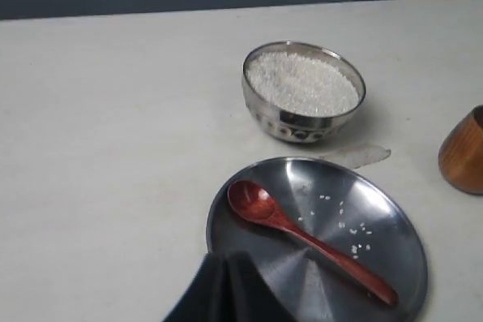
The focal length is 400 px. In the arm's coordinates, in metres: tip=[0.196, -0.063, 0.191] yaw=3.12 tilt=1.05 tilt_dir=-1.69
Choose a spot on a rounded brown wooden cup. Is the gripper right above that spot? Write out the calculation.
Rounded brown wooden cup: pixel (460, 156)
Where the gripper would land: below the picture
Gap right in the picture ≈ 0.283 m
Gap up in the picture ≈ 0.238 m
Picture right, in the arm's axes = (cos(yaw), sin(yaw)) = (cos(3.12), sin(3.12)) = (-1.000, 0.022)
Picture up, in the arm's axes = (-sin(yaw), cos(yaw)) = (-0.022, -1.000)
Move = gap right · picture right + gap up · picture up = 0.283 · (-1.000, 0.022) + 0.238 · (-0.022, -1.000) = (-0.288, -0.232) m
Target = tip + move = (0.196, -0.063) + (-0.288, -0.232) = (-0.092, -0.295) m
Distance to move = √((-0.288)² + (-0.232)²) = 0.370 m
Lined up (within 0.02 m)? 0.370 ≥ 0.02, so no
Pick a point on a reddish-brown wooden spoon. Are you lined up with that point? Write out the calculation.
Reddish-brown wooden spoon: pixel (251, 202)
Where the gripper would land: below the picture
Gap right in the picture ≈ 0.061 m
Gap up in the picture ≈ 0.180 m
Picture right, in the arm's axes = (cos(yaw), sin(yaw)) = (cos(3.12), sin(3.12)) = (-1.000, 0.022)
Picture up, in the arm's axes = (-sin(yaw), cos(yaw)) = (-0.022, -1.000)
Move = gap right · picture right + gap up · picture up = 0.061 · (-1.000, 0.022) + 0.180 · (-0.022, -1.000) = (-0.065, -0.179) m
Target = tip + move = (0.196, -0.063) + (-0.065, -0.179) = (0.131, -0.242) m
Distance to move = √((-0.065)² + (-0.179)²) = 0.190 m
Lined up (within 0.02 m)? 0.190 ≥ 0.02, so no
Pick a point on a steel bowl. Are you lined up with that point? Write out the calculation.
Steel bowl: pixel (287, 126)
Where the gripper would land: below the picture
Gap right in the picture ≈ 0.096 m
Gap up in the picture ≈ 0.259 m
Picture right, in the arm's axes = (cos(yaw), sin(yaw)) = (cos(3.12), sin(3.12)) = (-1.000, 0.022)
Picture up, in the arm's axes = (-sin(yaw), cos(yaw)) = (-0.022, -1.000)
Move = gap right · picture right + gap up · picture up = 0.096 · (-1.000, 0.022) + 0.259 · (-0.022, -1.000) = (-0.102, -0.257) m
Target = tip + move = (0.196, -0.063) + (-0.102, -0.257) = (0.094, -0.320) m
Distance to move = √((-0.102)² + (-0.257)²) = 0.277 m
Lined up (within 0.02 m)? 0.277 ≥ 0.02, so no
